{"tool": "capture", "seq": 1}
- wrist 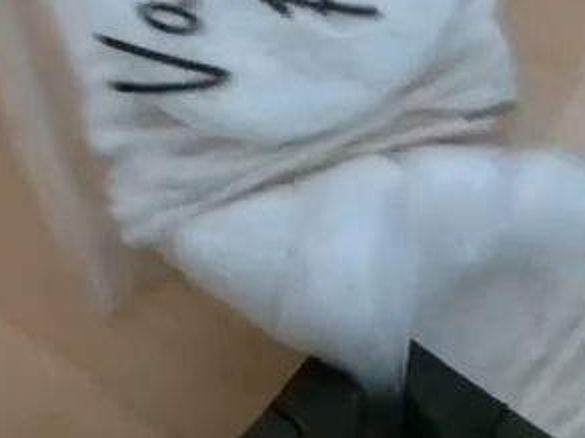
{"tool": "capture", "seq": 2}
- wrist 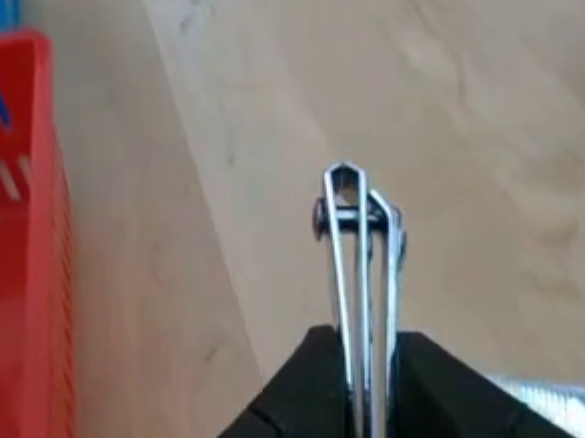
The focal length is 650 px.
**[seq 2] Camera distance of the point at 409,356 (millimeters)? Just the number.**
92

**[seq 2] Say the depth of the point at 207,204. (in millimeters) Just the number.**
215

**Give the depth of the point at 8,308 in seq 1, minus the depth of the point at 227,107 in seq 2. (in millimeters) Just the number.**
-136

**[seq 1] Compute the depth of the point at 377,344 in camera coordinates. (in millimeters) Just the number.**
96

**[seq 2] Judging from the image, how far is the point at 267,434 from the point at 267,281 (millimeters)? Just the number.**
125

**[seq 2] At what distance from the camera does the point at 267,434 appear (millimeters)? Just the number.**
68

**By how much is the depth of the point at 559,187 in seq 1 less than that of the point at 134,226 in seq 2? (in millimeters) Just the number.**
97

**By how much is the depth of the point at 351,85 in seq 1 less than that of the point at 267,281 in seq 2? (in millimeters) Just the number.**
87

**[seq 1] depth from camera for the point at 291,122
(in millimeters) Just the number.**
104

